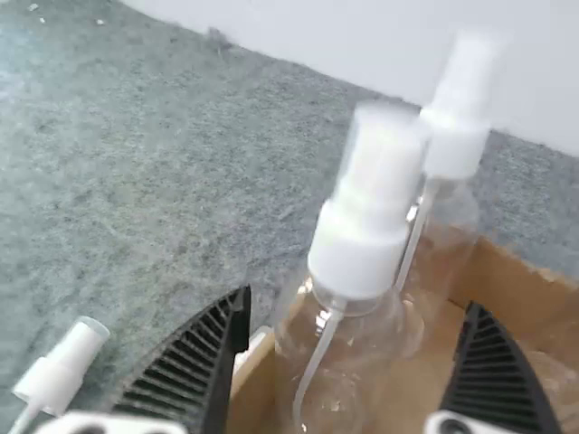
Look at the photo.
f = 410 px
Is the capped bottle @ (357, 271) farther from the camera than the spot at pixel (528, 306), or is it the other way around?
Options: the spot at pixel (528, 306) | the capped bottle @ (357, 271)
the spot at pixel (528, 306)

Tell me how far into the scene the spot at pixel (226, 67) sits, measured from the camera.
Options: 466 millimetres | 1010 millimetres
466 millimetres

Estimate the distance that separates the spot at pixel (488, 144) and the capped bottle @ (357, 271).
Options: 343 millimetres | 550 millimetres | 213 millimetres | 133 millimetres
343 millimetres

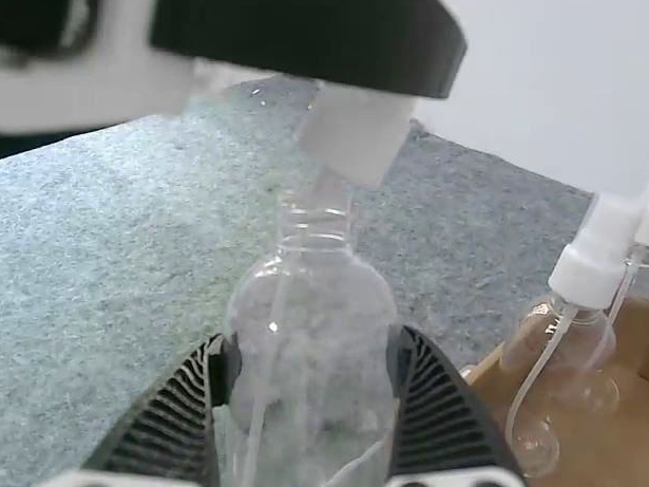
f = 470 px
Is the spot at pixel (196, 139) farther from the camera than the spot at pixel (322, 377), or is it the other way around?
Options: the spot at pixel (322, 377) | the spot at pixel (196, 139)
the spot at pixel (196, 139)

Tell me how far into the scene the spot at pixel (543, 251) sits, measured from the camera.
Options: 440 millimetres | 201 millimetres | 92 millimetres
440 millimetres

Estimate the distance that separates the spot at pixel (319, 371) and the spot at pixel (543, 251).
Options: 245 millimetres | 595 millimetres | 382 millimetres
382 millimetres

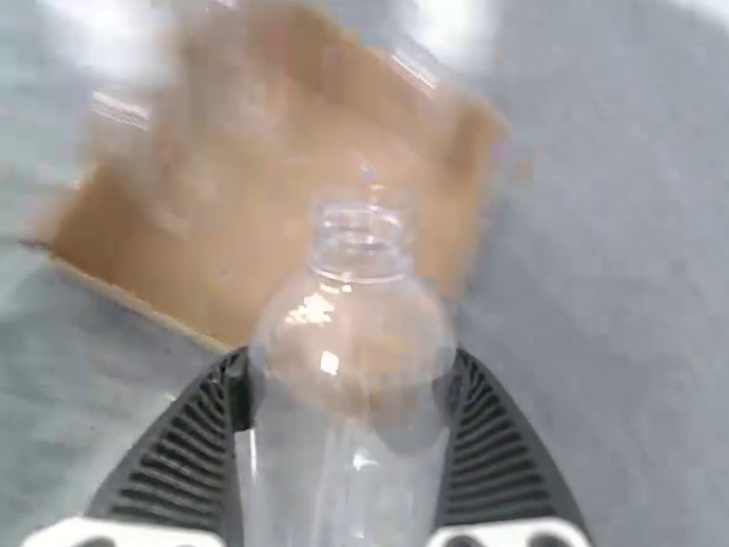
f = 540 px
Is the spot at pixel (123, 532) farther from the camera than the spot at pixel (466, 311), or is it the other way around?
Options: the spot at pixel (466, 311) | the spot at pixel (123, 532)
the spot at pixel (466, 311)

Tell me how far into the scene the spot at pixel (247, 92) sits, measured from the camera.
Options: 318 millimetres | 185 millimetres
318 millimetres

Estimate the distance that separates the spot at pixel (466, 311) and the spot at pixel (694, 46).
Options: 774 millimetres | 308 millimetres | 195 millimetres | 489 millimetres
308 millimetres

